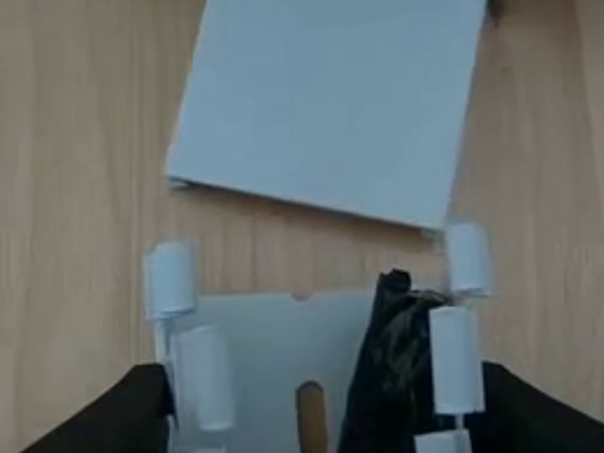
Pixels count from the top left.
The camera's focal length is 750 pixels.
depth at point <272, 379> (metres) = 0.119
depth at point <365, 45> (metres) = 0.134
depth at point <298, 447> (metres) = 0.116
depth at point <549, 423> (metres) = 0.085
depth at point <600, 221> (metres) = 0.131
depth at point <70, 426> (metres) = 0.081
